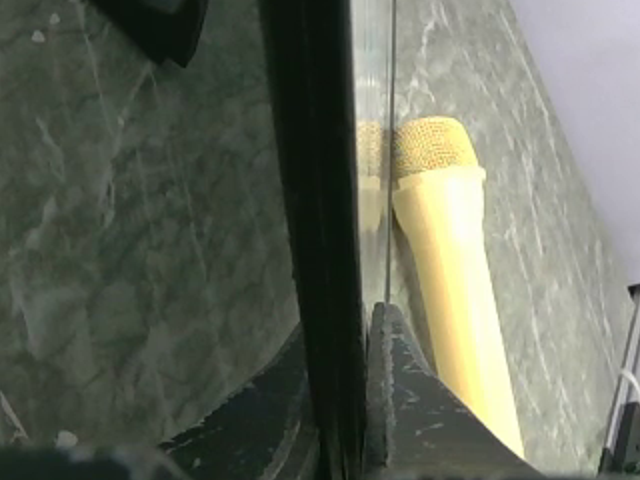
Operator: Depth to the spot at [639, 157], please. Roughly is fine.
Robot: 29 inches
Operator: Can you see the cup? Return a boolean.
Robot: false
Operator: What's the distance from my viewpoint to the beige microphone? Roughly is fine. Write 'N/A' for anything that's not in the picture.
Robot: 14 inches
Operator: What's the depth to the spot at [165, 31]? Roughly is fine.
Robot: 11 inches
